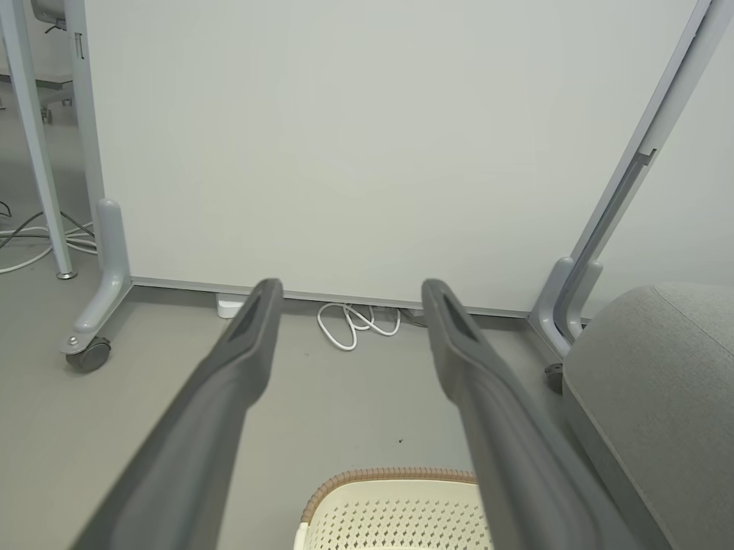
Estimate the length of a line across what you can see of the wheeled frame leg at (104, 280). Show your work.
Physical size ≈ 28.1 cm
Opposite edges: (82, 371), (121, 216)
Apparent size = √((121 − 82)² + (371 − 216)²) = 160 px
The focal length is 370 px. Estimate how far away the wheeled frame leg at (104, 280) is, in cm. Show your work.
Depth = focal length × physical size ÷ apparent size = 370 × 28.1 ÷ 160 = 65.0 cm
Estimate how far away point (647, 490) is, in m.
0.48
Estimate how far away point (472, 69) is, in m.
0.62
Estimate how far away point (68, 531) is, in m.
0.43
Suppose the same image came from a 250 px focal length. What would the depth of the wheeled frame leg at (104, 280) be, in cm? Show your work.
Depth = focal length × physical size ÷ apparent size = 250 × 28.1 ÷ 160 = 43.9 cm
